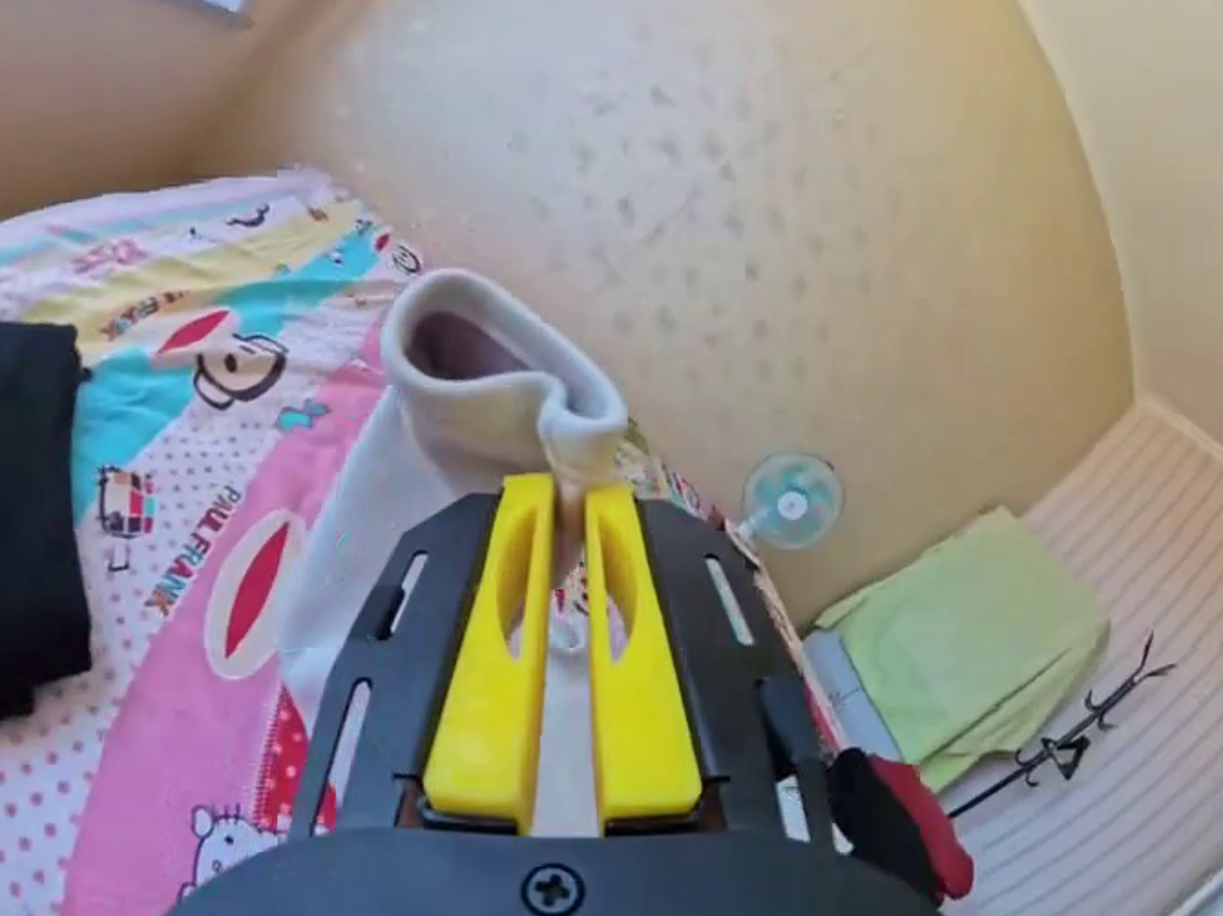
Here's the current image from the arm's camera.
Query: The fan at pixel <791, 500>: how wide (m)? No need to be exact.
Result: Around 0.44 m, I'd say.
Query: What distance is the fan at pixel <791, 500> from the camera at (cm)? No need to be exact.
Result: Around 211 cm.
